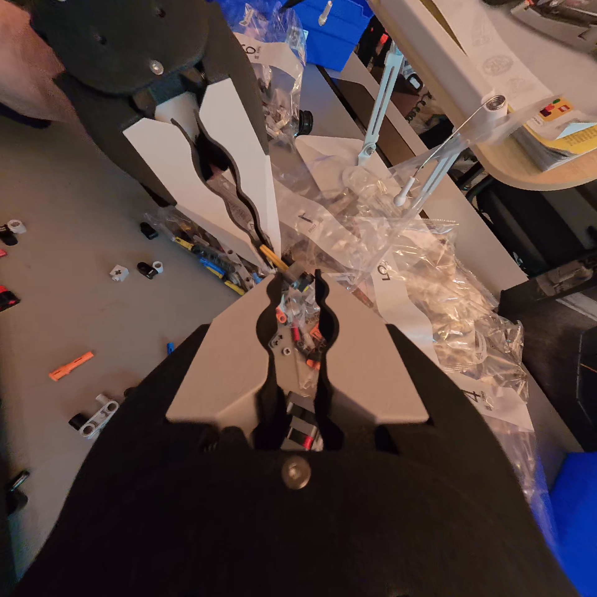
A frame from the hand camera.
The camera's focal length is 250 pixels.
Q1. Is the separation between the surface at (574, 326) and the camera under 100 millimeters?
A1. no

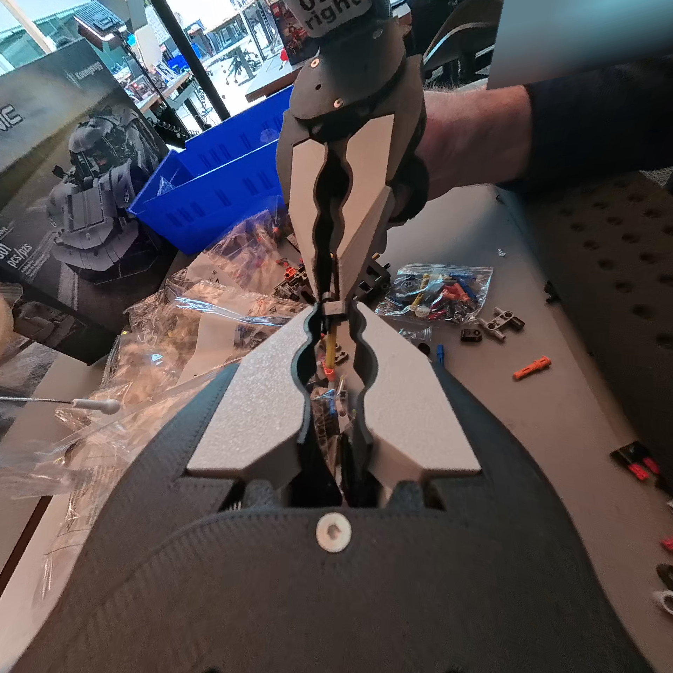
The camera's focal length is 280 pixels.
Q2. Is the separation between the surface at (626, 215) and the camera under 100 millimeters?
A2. no

